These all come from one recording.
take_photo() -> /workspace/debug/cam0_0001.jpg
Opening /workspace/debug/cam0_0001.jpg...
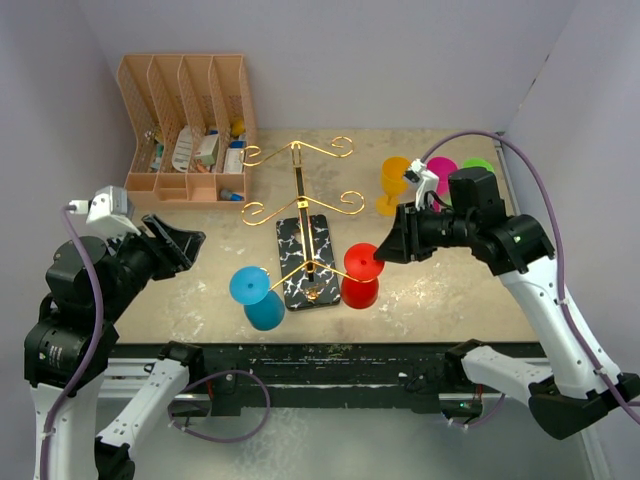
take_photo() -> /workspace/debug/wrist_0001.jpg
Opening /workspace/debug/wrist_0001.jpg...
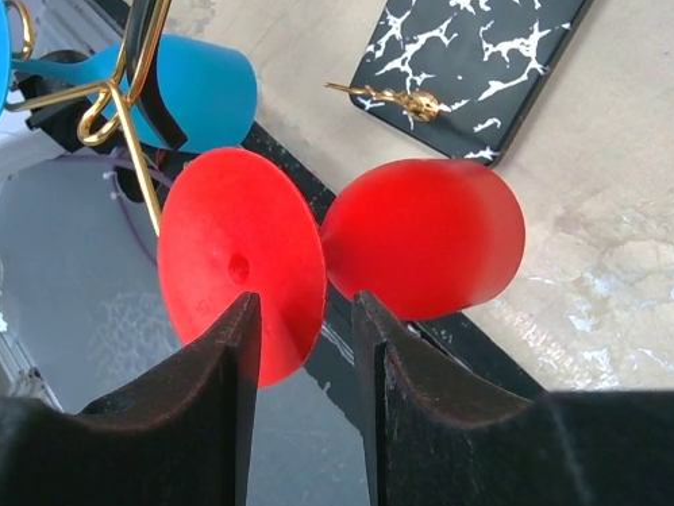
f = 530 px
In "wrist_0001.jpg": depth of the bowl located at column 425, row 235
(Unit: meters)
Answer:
About 0.224 m.
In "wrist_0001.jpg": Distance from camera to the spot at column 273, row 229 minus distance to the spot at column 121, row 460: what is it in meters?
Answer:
About 0.107 m.
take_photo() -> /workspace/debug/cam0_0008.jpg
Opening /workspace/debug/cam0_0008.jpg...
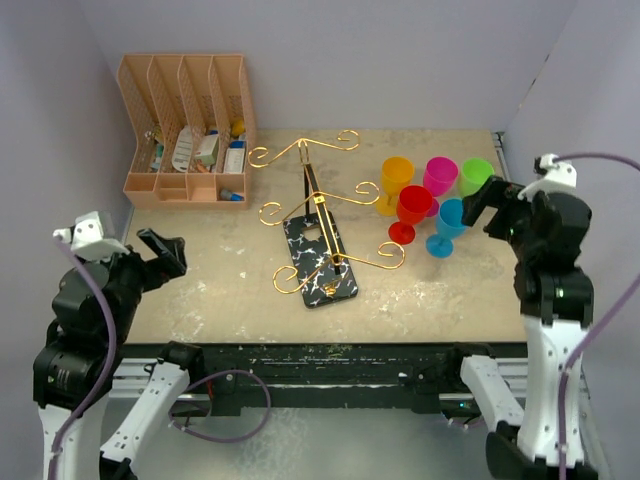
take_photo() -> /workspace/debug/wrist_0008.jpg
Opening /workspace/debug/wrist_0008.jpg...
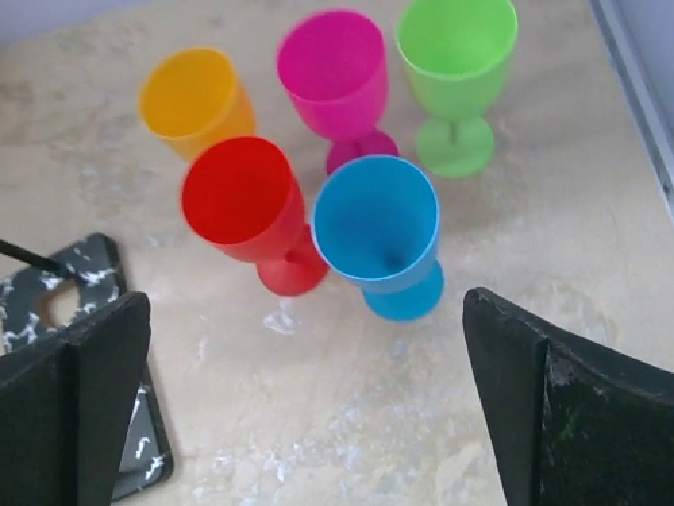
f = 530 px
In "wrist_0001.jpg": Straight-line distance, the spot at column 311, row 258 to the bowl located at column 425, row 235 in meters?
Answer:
About 0.088 m.
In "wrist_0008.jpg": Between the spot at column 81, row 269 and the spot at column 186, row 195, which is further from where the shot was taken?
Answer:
The spot at column 81, row 269.
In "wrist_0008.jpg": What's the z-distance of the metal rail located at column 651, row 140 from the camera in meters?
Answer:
About 0.493 m.
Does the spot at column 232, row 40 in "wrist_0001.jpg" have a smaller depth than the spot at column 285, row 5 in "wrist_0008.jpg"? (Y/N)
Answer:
Y.
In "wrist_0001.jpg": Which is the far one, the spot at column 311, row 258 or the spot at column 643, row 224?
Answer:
The spot at column 643, row 224.
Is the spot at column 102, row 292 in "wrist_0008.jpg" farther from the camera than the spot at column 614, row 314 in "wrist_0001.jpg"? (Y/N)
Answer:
Y.
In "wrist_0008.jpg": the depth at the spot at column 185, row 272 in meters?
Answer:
About 0.538 m.
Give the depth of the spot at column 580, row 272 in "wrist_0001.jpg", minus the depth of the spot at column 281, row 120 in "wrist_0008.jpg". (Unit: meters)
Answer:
-0.188 m.
